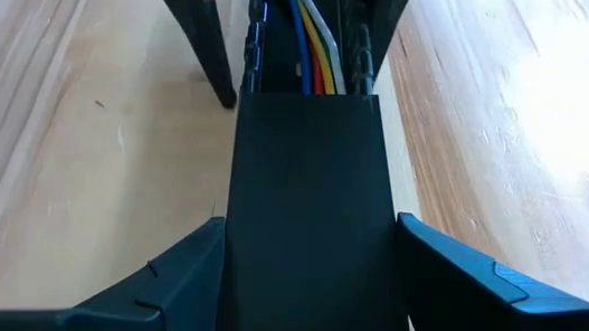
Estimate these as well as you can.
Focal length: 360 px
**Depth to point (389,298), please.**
8.5 centimeters

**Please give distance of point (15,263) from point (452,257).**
15.9 centimeters

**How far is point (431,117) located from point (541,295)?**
12.7 centimeters

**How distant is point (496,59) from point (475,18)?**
3.5 centimeters

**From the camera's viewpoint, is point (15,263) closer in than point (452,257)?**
no

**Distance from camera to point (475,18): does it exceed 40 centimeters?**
no

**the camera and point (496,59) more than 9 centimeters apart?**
yes

